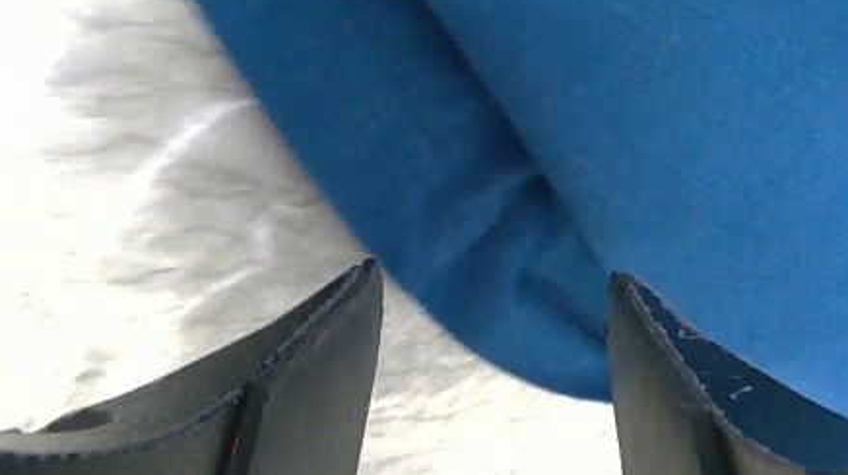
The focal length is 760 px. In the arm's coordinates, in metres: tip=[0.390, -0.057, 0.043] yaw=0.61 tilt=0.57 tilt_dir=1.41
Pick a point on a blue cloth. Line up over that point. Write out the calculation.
Blue cloth: at (755, 20)
Where the gripper would land: (445, 216)
Error right in the picture ≈ 0.072 m
Error up in the picture ≈ 0.041 m
Picture right, in the arm's axes = (cos(yaw), sin(yaw)) = (cos(0.61), sin(0.61)) = (0.820, 0.573)
Picture up, in the arm's axes = (-sin(yaw), cos(yaw)) = (-0.573, 0.820)
Move = error right × picture right + error up × picture up = 0.072 × (0.820, 0.573) + 0.041 × (-0.573, 0.820) = (0.036, 0.075) m
New position = tip + move = (0.390, -0.057) + (0.036, 0.075) = (0.426, 0.018) m
Distance to move = √(0.036² + 0.075²) = 0.083 m
Lined up before moving (within 0.02 m)? 0.083 ≥ 0.02, so no
